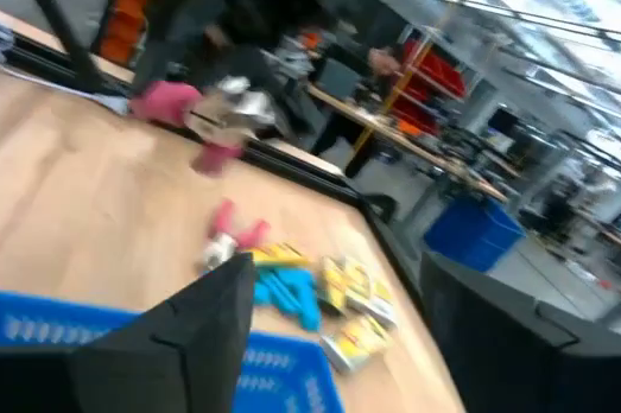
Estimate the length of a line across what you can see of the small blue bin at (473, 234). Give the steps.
True span ~ 61.4 cm
Edge pixels: (447, 207), (497, 260)
Span in the image = sqrt((497 - 447)**2 + (260 - 207)**2) = 73 px
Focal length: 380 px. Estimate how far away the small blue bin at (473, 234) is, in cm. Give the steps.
Depth = focal length * true span / span in the image = 380 * 61.4 / 73 = 319.6 cm
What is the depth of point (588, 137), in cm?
511.9
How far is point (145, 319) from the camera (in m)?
0.066
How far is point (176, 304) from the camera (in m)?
0.072
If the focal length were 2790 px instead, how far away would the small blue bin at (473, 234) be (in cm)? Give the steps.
Depth = focal length * true span / span in the image = 2790 * 61.4 / 73 = 2346.7 cm
